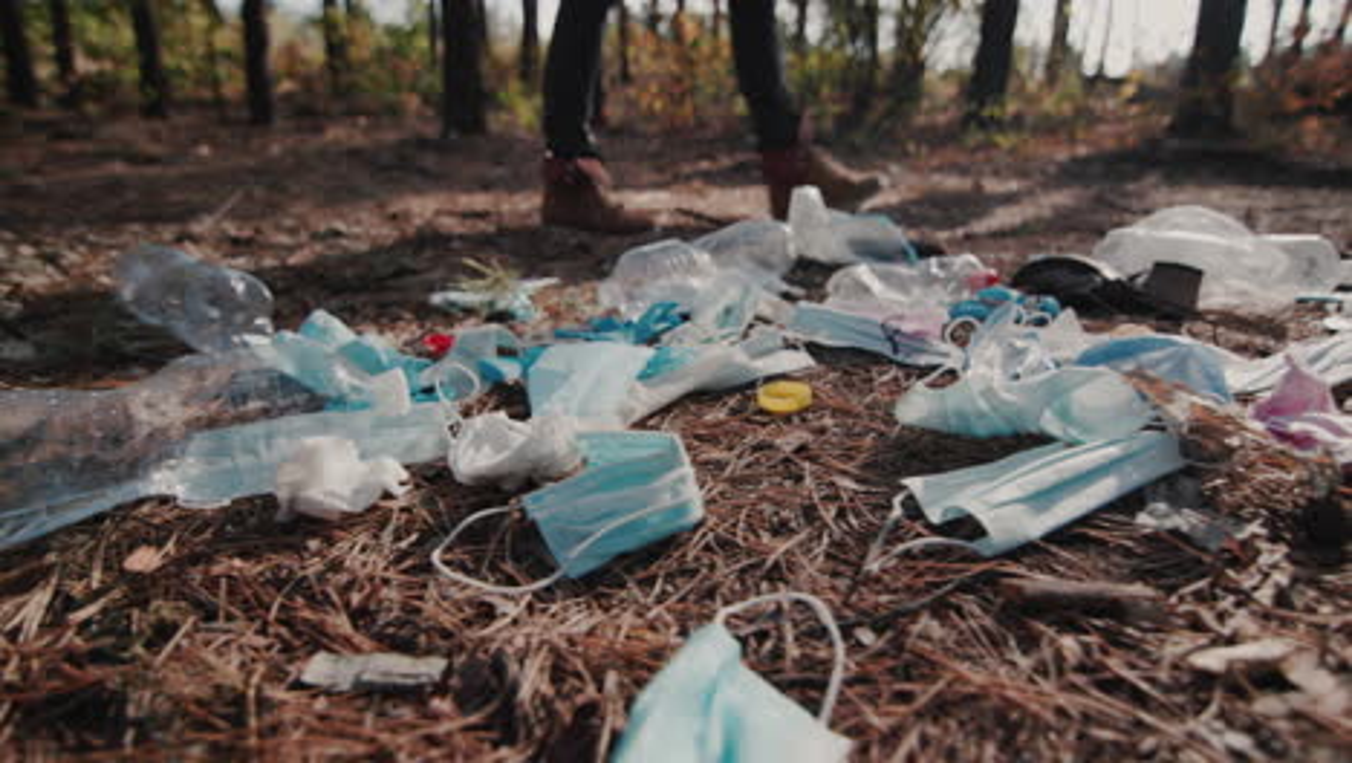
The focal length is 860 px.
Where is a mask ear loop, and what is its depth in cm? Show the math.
Position in the image: (830, 631)
Opposite edges: (764, 596), (842, 680)
Size in the image = √((842 - 764)² + (680 - 596)²) = 115 px
Actual size ≈ 5.3 cm
Distance = focal length · actual size / size in the image = 860 · 5.3 / 115 = 39.6 cm
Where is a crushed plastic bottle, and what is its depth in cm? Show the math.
Position in the image: (1226, 258)
Opposite edges: (1105, 238), (1339, 278)
Size in the image = √((1339 - 1105)² + (278 - 238)²) = 237 px
Actual size ≈ 25.2 cm
Distance = focal length · actual size / size in the image = 860 · 25.2 / 237 = 91.4 cm
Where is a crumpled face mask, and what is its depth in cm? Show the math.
Position in the image: (1041, 486)
Opposite edges: (885, 527), (1180, 455)
Size in the image = √((1180 - 885)² + (527 - 455)²) = 304 px
Actual size ≈ 18.0 cm
Distance = focal length · actual size / size in the image = 860 · 18.0 / 304 = 50.9 cm
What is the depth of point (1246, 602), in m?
0.445
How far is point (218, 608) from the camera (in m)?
0.472
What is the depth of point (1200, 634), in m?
0.430
